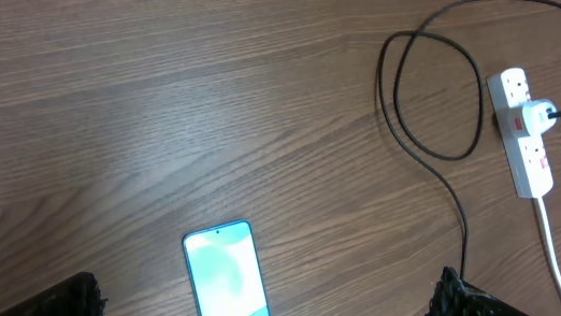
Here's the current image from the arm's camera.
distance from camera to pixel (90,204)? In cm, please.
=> 33.6
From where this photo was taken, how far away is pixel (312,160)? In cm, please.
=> 43.4
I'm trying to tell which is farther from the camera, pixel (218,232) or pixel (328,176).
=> pixel (328,176)
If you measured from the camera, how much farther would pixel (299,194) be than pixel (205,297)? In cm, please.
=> 5.9
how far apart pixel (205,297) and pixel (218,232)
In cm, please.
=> 6.9
